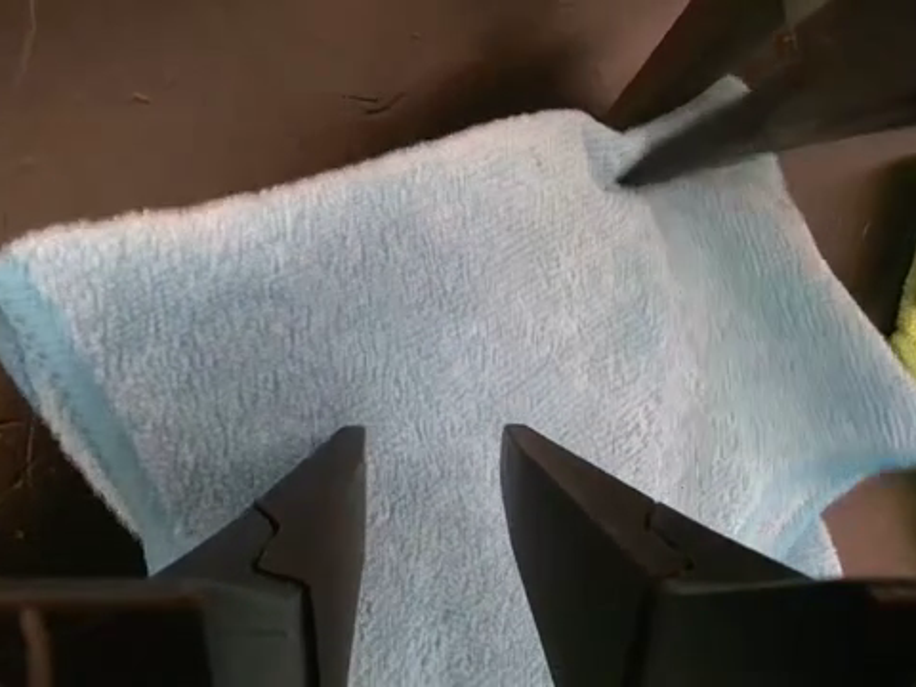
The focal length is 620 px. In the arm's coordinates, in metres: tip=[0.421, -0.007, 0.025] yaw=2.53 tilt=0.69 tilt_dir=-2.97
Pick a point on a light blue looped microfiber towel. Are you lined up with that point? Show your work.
Light blue looped microfiber towel: at (445, 292)
Going straight down, the gripper lands at: (366, 450)
Error right in the picture ≈ 0.020 m
Error up in the picture ≈ 0.036 m
Picture right, in the arm's axes = (cos(yaw), sin(yaw)) = (cos(2.53), sin(2.53)) = (-0.819, 0.574)
Picture up, in the arm's axes = (-sin(yaw), cos(yaw)) = (-0.574, -0.819)
Move = error right × picture right + error up × picture up = 0.020 × (-0.819, 0.574) + 0.036 × (-0.574, -0.819) = (-0.037, -0.018) m
New position = tip + move = (0.421, -0.007) + (-0.037, -0.018) = (0.384, -0.025) m
Length of the move = √((-0.037)² + (-0.018)²) = 0.041 m
Lined up (within 0.02 m)? 0.041 ≥ 0.02, so no
